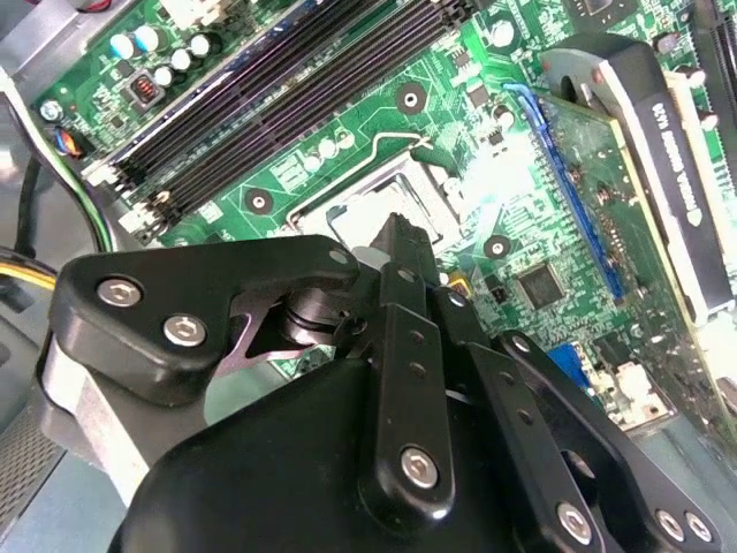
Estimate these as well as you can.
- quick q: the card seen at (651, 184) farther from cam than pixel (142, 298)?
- Yes
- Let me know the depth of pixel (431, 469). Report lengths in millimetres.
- 64 millimeters
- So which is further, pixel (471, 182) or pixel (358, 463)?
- Pixel (471, 182)
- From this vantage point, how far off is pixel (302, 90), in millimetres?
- 168 millimeters
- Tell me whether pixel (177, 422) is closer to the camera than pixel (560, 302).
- Yes
